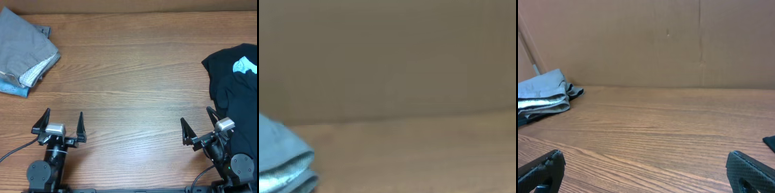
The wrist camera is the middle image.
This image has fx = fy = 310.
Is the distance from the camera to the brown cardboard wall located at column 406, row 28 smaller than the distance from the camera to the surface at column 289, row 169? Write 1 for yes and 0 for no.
0

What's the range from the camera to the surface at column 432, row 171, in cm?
46.8

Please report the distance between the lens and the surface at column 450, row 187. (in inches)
16.9

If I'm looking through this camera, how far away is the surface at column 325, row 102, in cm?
63.1

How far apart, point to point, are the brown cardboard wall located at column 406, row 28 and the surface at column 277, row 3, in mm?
224

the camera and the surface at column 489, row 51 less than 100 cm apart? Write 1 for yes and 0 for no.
1

